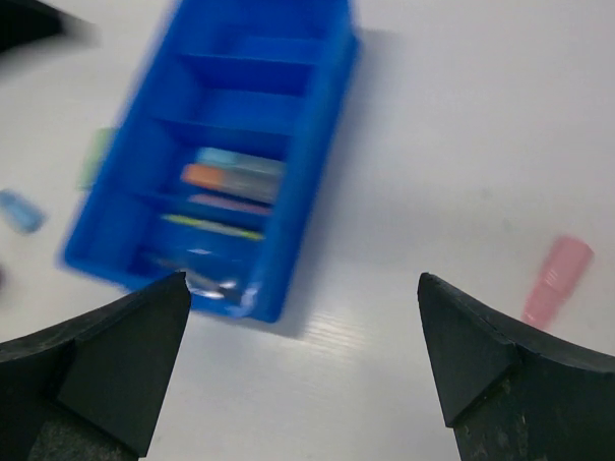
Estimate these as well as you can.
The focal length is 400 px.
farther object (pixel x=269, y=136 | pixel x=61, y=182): Pixel x=61, y=182.
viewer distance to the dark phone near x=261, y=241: Not found.
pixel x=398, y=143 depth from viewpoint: 40.3 cm.
